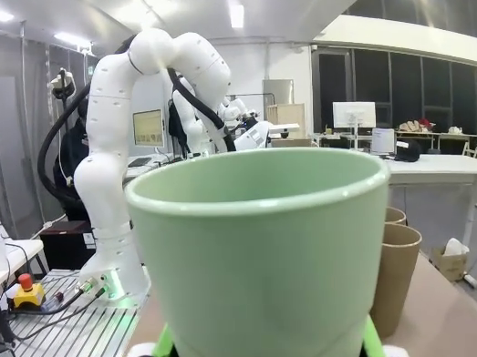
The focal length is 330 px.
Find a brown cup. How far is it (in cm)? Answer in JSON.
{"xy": [397, 274], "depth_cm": 40.3}
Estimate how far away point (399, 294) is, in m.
0.42
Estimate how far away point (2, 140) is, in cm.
297.9
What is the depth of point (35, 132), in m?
3.66
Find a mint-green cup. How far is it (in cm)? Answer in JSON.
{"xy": [261, 240], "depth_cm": 6.0}
